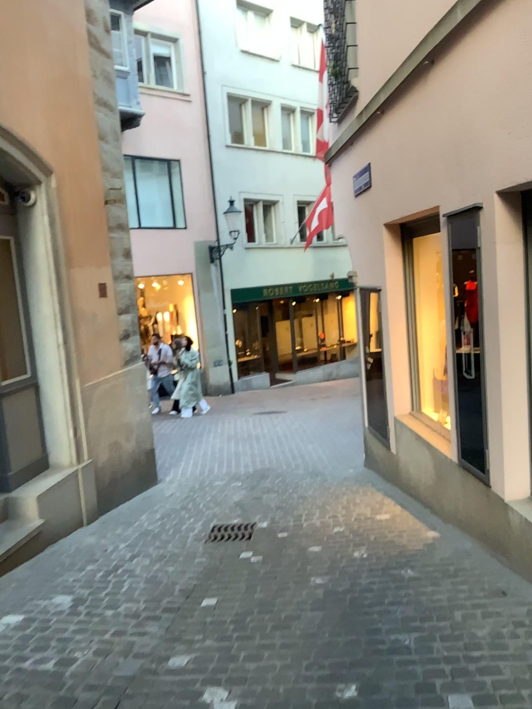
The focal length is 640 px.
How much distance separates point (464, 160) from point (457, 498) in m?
2.28

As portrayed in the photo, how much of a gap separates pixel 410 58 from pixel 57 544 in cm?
427

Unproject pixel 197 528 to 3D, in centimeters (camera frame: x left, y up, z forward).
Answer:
(53, -135, 496)

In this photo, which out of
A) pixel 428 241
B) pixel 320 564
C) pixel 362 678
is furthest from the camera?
pixel 428 241

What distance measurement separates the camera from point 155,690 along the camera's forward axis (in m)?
2.61

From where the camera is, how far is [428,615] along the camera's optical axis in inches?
121

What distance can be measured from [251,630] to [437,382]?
7.49 feet

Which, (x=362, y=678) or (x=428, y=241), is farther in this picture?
(x=428, y=241)

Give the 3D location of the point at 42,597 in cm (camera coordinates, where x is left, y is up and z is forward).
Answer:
(128, -139, 368)

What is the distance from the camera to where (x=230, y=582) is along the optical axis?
12.5 feet

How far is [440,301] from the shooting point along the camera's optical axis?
4378 millimetres

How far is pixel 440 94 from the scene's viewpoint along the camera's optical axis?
4.10m

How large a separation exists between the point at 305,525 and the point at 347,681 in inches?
89.4

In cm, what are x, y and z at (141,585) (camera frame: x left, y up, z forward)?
(74, -138, 382)

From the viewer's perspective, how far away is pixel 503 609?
3.07 m

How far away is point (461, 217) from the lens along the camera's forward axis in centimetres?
414

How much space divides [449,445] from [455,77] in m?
2.42

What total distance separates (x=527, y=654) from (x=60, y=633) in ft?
7.12

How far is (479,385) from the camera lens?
4194 millimetres

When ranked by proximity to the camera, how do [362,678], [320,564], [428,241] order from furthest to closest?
[428,241]
[320,564]
[362,678]

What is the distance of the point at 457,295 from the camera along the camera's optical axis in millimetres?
4224
